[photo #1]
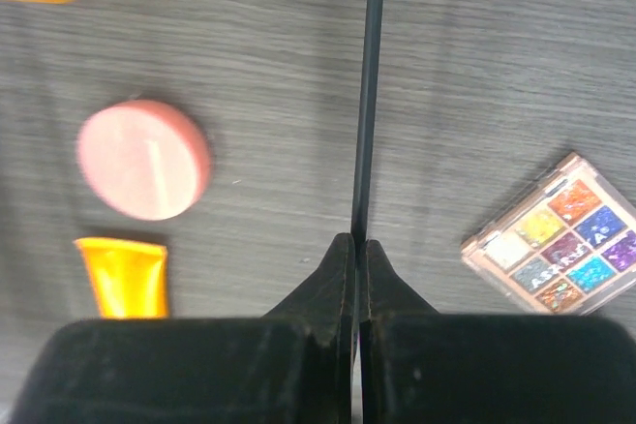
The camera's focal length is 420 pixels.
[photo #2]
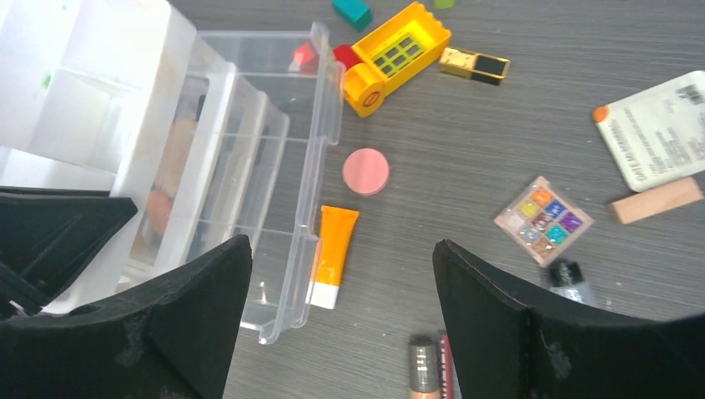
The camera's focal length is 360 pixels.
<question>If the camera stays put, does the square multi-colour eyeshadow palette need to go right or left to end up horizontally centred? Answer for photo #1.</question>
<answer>Left</answer>
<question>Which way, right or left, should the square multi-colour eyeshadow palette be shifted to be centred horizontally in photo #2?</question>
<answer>Left</answer>
